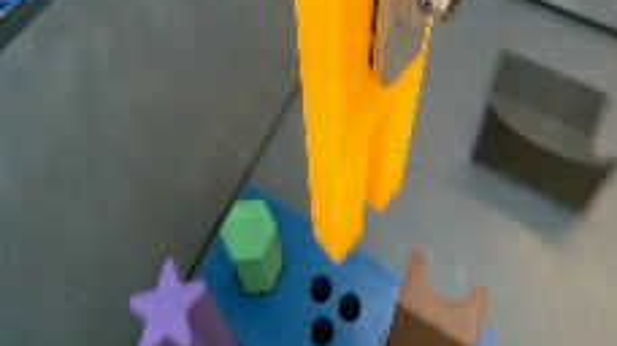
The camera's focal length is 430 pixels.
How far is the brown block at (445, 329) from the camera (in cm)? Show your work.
Actual size ≈ 4.7 cm
Edges: (395, 315), (476, 338)
Size in pixels = √((476 - 395)² + (338 - 315)²) = 84 px
Distance from the camera = focal length × actual size / size in pixels = 430 × 4.7 / 84 = 24.1 cm
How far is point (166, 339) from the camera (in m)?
0.24
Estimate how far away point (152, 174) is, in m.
0.39
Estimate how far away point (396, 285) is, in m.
0.35
